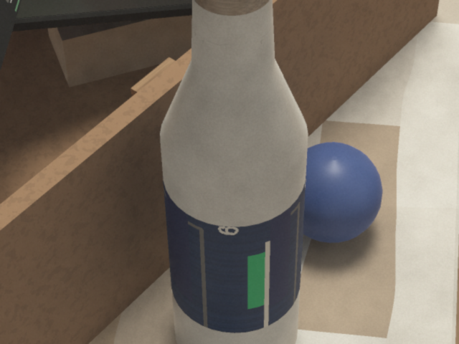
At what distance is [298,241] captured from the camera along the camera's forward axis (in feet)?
1.758

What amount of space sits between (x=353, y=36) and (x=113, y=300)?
198 mm

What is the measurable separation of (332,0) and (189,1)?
88 mm

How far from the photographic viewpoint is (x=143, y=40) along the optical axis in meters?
0.709

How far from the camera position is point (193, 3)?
17.56 inches

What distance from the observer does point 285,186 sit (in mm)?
494

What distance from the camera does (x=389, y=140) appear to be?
0.689m

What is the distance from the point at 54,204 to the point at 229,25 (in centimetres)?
12.4

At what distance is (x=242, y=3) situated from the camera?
43.2 cm

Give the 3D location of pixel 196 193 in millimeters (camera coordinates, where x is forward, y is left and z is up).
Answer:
(491, 13, -9)

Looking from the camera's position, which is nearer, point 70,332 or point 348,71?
point 70,332

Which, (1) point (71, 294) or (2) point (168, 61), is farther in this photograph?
(2) point (168, 61)

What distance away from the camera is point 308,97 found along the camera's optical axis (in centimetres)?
66.6

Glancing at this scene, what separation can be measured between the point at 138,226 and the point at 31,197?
88 millimetres

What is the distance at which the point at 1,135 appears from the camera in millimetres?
690

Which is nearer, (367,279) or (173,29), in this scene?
(367,279)

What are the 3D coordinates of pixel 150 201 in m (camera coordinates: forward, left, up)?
(0.582, 0.037, -0.014)
